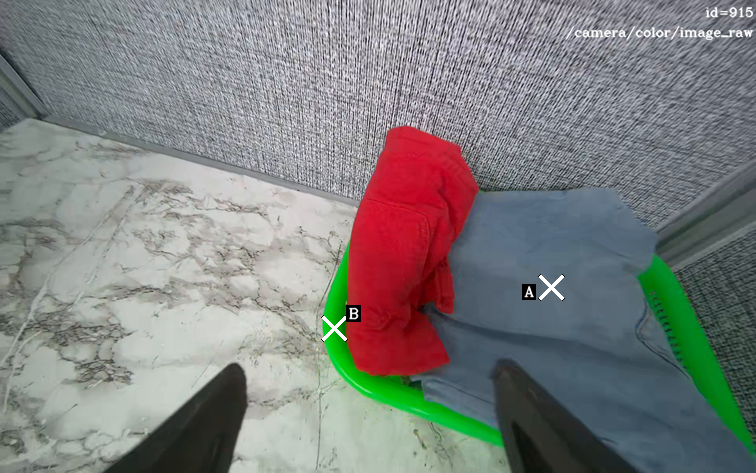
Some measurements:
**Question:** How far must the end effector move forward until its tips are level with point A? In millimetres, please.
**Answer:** 186 mm.

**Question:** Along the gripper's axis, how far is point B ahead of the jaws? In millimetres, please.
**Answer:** 124 mm.

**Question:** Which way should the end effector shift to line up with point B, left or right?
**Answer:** Left.

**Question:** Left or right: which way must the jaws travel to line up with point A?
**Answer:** Right.

